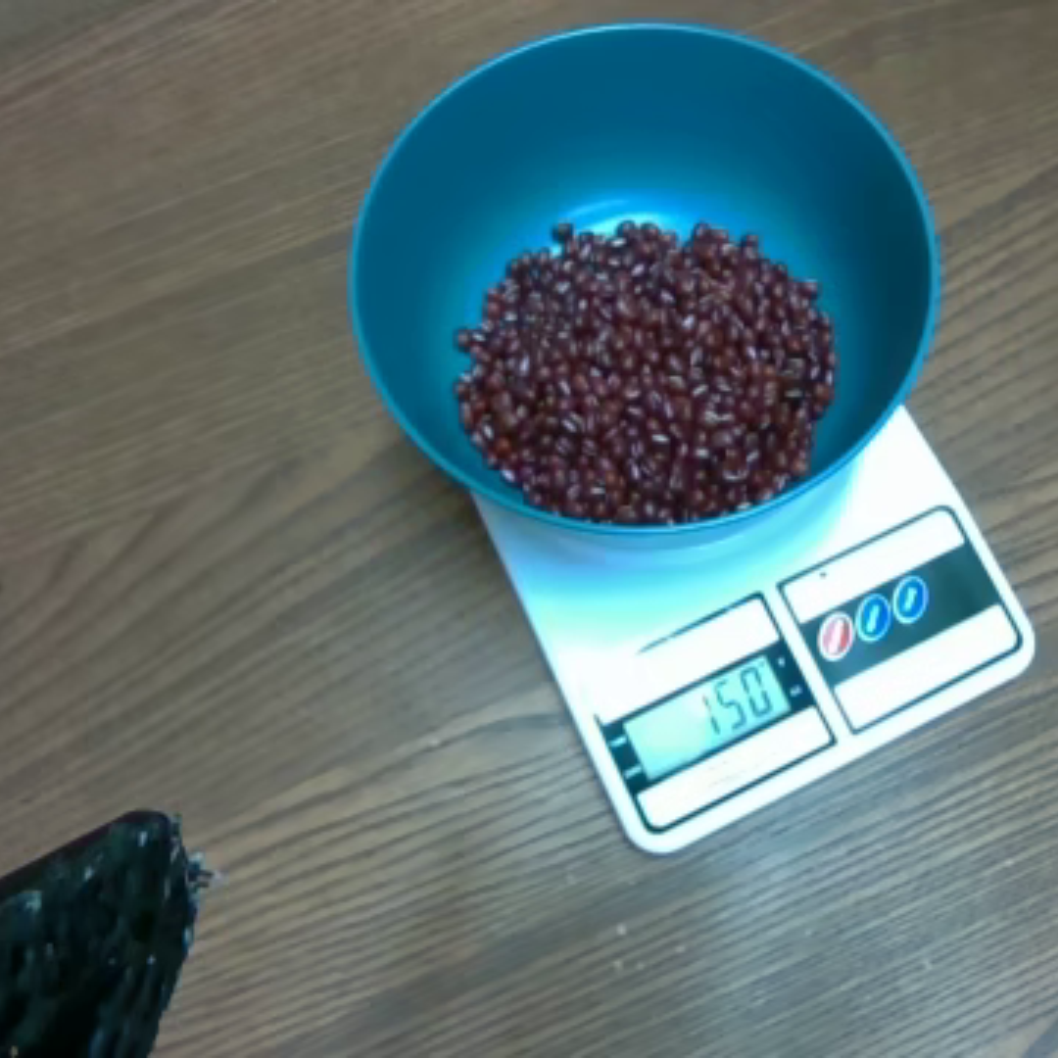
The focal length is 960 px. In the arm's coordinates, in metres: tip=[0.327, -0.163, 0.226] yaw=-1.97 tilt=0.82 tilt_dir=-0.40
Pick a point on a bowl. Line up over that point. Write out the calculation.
Bowl: at (668, 127)
Going straight down, the gripper lands at: (650, 884)
Offset right in the picture ≈ 0.004 m
Offset up in the picture ≈ 0.243 m
Picture right, in the arm's axes = (cos(yaw), sin(yaw)) = (cos(-1.97), sin(-1.97)) = (-0.389, -0.921)
Picture up, in the arm's axes = (-sin(yaw), cos(yaw)) = (0.921, -0.389)
Move = offset right × picture right + offset up × picture up = 0.004 × (-0.389, -0.921) + 0.243 × (0.921, -0.389) = (0.222, -0.098) m
New position = tip + move = (0.327, -0.163) + (0.222, -0.098) = (0.549, -0.261) m
Length of the move = √(0.222² + (-0.098)²) = 0.243 m
Lined up already (within 0.02 m)? 0.243 ≥ 0.02, so no
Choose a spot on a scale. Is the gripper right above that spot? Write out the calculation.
Scale: at (759, 648)
Going straight down, the gripper lands at: (650, 884)
Offset right in the picture ≈ 0.036 m
Offset up in the picture ≈ 0.075 m
Picture right, in the arm's axes = (cos(yaw), sin(yaw)) = (cos(-1.97), sin(-1.97)) = (-0.389, -0.921)
Picture up, in the arm's axes = (-sin(yaw), cos(yaw)) = (0.921, -0.389)
Move = offset right × picture right + offset up × picture up = 0.036 × (-0.389, -0.921) + 0.075 × (0.921, -0.389) = (0.055, -0.062) m
New position = tip + move = (0.327, -0.163) + (0.055, -0.062) = (0.382, -0.225) m
Length of the move = √(0.055² + (-0.062)²) = 0.083 m
Lined up (within 0.02 m)? 0.083 ≥ 0.02, so no
